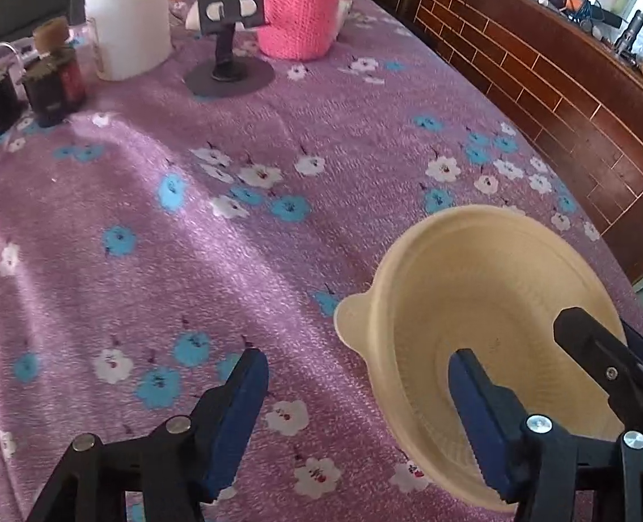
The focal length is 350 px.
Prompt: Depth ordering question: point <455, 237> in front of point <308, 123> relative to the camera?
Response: yes

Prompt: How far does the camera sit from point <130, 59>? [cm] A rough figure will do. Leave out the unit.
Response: 25

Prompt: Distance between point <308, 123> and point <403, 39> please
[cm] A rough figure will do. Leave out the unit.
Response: 22

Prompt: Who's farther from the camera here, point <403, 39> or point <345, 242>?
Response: point <403, 39>

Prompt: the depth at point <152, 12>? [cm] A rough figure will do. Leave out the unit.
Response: 23

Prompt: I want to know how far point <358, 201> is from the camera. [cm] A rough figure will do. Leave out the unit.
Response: 21

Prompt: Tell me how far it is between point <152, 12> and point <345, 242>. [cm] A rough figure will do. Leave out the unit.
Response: 28

